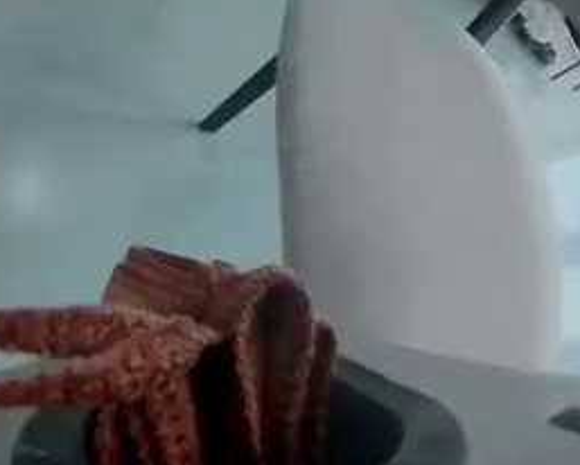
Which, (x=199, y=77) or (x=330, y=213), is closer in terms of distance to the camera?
(x=330, y=213)

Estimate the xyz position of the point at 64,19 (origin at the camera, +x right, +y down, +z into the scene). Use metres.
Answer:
(-0.464, -0.433, 0.512)

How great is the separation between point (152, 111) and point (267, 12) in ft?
1.387

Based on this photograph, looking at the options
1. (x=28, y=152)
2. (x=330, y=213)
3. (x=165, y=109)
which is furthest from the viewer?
(x=165, y=109)

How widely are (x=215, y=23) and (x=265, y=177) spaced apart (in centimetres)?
38.6

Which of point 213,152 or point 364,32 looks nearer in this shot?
point 364,32

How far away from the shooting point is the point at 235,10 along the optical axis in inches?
27.66

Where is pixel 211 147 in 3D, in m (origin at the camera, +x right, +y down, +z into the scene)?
(-0.154, -0.165, 0.639)

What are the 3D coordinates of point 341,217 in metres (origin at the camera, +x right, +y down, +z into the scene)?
(0.030, -0.008, 0.197)

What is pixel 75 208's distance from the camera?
0.515 m

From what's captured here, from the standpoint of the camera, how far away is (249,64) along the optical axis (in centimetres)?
70.0

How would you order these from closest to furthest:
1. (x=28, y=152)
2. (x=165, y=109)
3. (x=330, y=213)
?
(x=330, y=213)
(x=28, y=152)
(x=165, y=109)

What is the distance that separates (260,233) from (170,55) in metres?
0.422

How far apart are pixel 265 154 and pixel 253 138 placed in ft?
0.134

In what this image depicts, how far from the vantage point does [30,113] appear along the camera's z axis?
480 millimetres

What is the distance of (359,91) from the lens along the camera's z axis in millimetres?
221

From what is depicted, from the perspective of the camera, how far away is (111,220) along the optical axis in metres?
0.542

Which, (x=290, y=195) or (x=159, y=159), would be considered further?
(x=159, y=159)

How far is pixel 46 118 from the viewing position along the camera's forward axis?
49.5cm

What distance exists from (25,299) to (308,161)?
53.9 centimetres

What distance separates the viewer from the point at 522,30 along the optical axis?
1431 mm

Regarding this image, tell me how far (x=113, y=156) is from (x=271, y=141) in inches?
12.96

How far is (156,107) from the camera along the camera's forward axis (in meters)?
0.595
